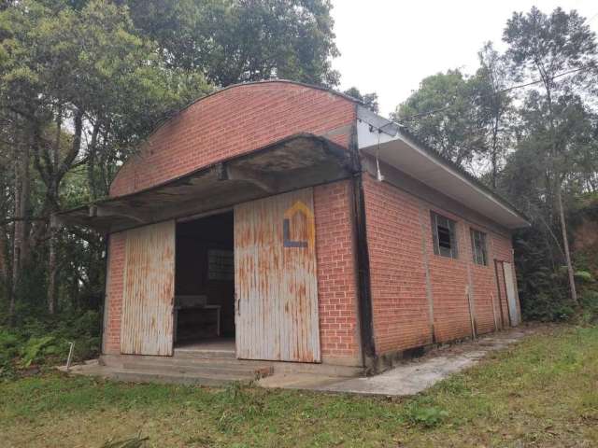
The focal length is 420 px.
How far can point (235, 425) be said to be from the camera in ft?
13.4

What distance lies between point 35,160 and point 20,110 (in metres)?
2.85

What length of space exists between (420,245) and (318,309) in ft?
8.97

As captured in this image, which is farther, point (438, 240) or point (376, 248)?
point (438, 240)

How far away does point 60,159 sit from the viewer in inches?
535

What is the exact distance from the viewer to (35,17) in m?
9.17

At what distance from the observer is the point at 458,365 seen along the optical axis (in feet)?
20.3

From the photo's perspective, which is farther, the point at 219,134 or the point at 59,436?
the point at 219,134

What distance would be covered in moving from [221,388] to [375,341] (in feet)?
7.23

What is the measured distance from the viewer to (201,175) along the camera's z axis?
6.18 metres

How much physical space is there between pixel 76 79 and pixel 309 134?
635cm

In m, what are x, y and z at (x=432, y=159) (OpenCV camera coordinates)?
(2.23, -1.09, 7.06)

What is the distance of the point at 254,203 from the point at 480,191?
531 cm

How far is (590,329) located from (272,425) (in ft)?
30.3

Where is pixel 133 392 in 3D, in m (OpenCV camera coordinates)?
(-2.36, 2.40, 6.00)

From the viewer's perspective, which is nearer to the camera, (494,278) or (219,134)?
(219,134)

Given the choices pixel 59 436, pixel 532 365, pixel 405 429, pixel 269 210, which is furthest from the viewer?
pixel 269 210

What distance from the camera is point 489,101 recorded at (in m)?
19.3

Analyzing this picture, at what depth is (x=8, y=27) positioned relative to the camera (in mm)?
8578

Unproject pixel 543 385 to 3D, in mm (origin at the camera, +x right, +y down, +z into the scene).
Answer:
(2546, 1689, 4395)

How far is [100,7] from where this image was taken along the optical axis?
9.24 m

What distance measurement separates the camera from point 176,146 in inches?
346

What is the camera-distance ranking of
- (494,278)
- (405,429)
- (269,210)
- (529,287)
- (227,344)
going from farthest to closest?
(529,287), (494,278), (227,344), (269,210), (405,429)
